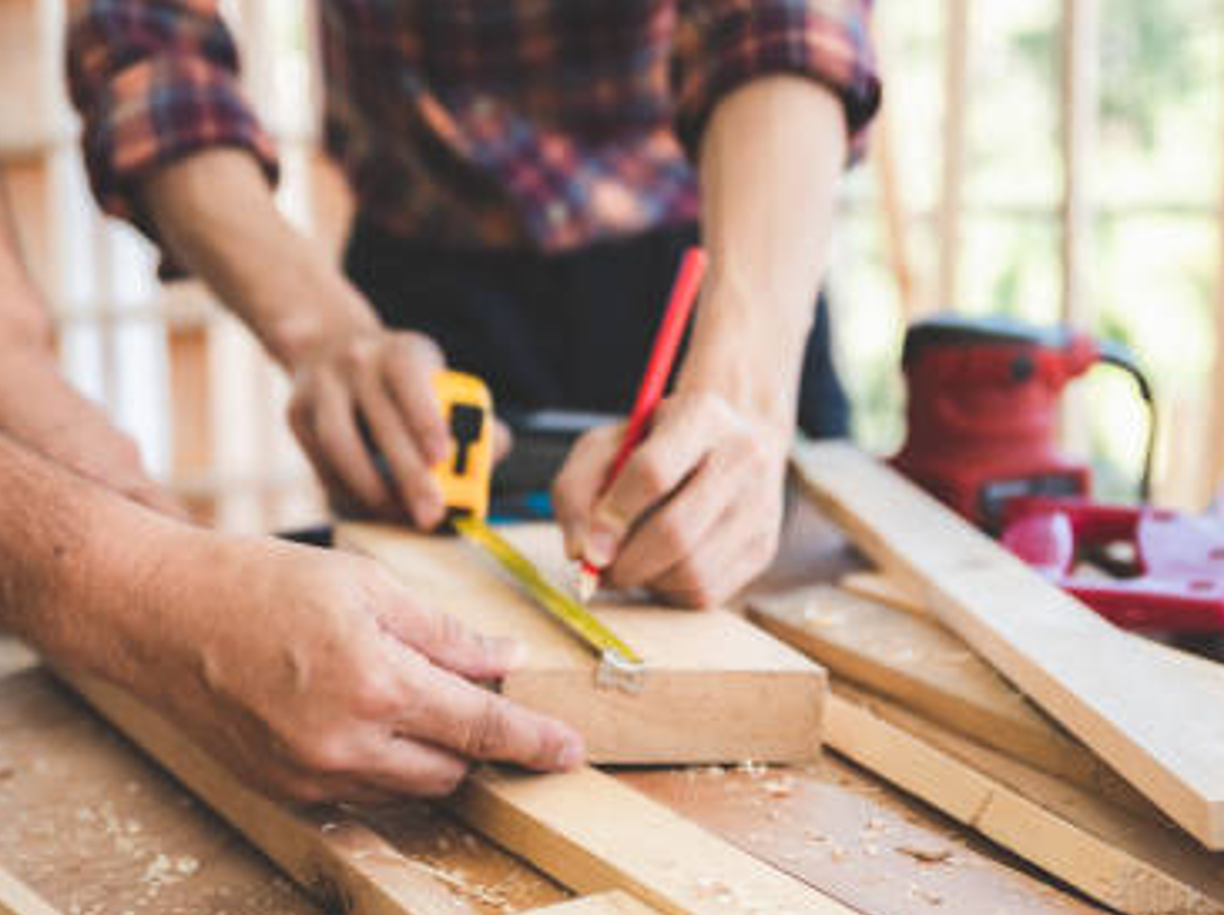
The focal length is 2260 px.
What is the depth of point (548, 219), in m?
1.487
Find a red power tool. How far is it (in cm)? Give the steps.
Location: (1000, 410)
Edges: (907, 427), (1151, 390)
Span in the image = √((1151 - 907)² + (427 - 390)²) = 247 px
Real span ≈ 14.3 cm
Depth = focal length · real span / span in the image = 2260 · 14.3 / 247 = 130.8 cm
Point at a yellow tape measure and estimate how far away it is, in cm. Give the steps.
Location: (474, 527)
Edges: (437, 377), (608, 682)
Span in the image = √((608 - 437)² + (682 - 377)²) = 350 px
Real span ≈ 18.9 cm
Depth = focal length · real span / span in the image = 2260 · 18.9 / 350 = 122.0 cm
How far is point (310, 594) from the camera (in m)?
0.934
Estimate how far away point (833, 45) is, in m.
1.318
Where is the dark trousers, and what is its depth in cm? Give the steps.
Location: (554, 316)
Edges: (347, 269), (836, 377)
Span in the image = √((836 - 347)² + (377 - 269)²) = 501 px
Real span ≈ 34.1 cm
Depth = focal length · real span / span in the image = 2260 · 34.1 / 501 = 153.8 cm
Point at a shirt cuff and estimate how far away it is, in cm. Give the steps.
Location: (776, 45)
Edges: (672, 62), (866, 31)
Span in the image = √((866 - 672)² + (62 - 31)²) = 196 px
Real span ≈ 11.5 cm
Depth = focal length · real span / span in the image = 2260 · 11.5 / 196 = 132.6 cm
